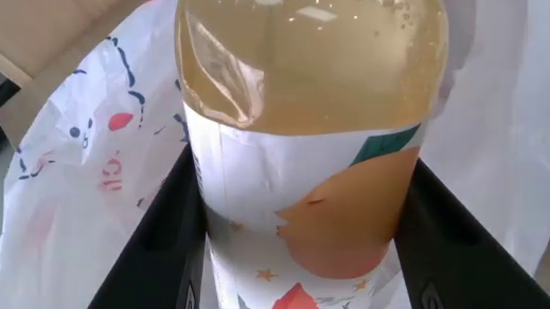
Please give distance of the bottle located at <312, 122> from the spot at <16, 244>. No need to be exact.
about 0.16 meters
Please report the distance between the lens and the bottle located at <312, 122>. No need to be exact.
about 0.07 meters
Out of the spot at <377, 236> and the spot at <86, 159>, which is closer in?
the spot at <377, 236>
Taking depth into account, what's the distance between the spot at <324, 269> and the spot at <86, 159>? No need to be exact.
about 0.12 meters
Between the spot at <285, 112> and the spot at <132, 102>, how far is it? No need to be exact.
about 0.11 meters
